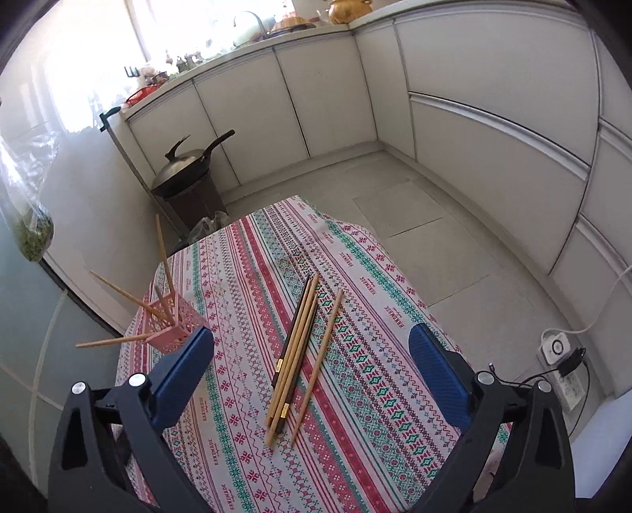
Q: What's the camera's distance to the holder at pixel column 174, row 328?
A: It's 29 centimetres away.
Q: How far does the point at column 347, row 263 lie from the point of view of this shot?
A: Around 41 centimetres.
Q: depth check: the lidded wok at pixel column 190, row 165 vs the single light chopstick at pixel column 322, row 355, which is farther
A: The lidded wok, I'd say.
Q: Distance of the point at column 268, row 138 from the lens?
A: Roughly 110 centimetres.
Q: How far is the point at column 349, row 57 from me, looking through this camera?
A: Around 87 centimetres.
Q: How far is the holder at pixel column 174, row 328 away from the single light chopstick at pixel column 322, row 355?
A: Somewhere around 21 centimetres.
